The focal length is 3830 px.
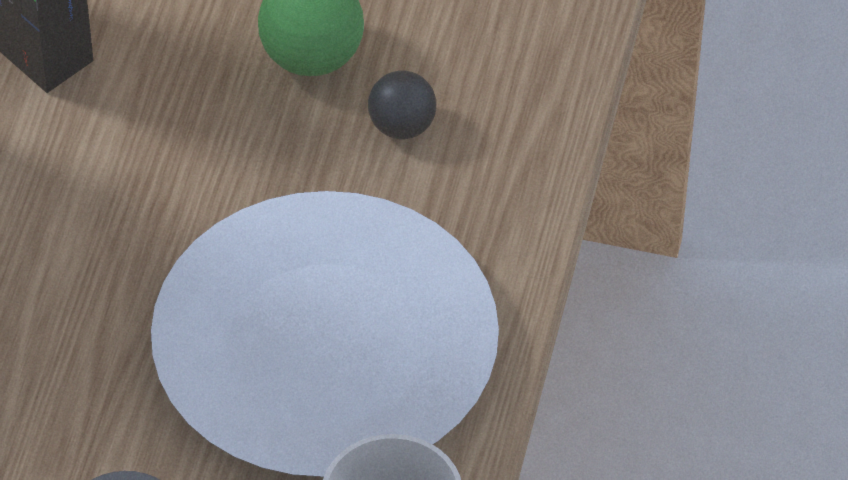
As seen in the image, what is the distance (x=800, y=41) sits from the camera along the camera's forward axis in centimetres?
322.3

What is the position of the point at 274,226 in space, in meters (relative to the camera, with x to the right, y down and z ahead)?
(-0.091, -0.008, 2.329)

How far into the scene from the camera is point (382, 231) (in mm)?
2328

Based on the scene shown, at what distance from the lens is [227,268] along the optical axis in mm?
2314

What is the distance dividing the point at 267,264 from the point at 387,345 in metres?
0.093

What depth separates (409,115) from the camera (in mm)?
2357

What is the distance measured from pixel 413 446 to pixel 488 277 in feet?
0.637

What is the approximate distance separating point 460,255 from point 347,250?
70 mm

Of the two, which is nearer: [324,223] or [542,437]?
[324,223]

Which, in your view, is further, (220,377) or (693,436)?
(693,436)

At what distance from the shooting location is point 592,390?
3.013 meters

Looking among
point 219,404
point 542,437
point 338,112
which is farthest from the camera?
point 542,437

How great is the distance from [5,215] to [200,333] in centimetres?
15.6

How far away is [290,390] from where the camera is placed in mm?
2270

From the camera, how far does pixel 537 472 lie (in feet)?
9.735

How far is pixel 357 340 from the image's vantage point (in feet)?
7.519

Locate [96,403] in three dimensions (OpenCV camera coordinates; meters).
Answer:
(-0.194, 0.097, 2.269)
